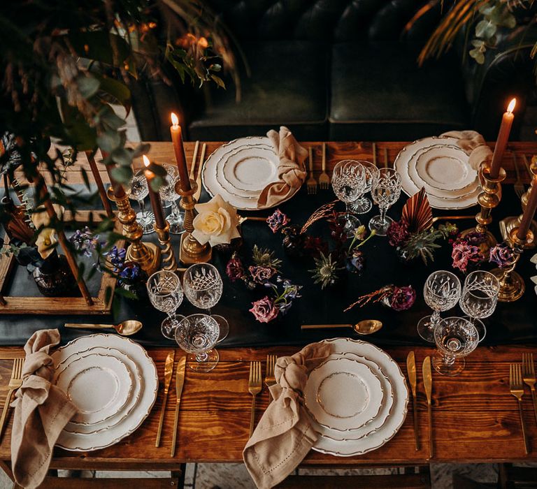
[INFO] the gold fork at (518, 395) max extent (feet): 0.7
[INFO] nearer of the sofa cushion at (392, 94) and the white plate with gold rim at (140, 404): white plate with gold rim
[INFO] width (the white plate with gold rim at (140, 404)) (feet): 0.8
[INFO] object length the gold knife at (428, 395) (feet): 0.8
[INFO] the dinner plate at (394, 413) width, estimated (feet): 0.8
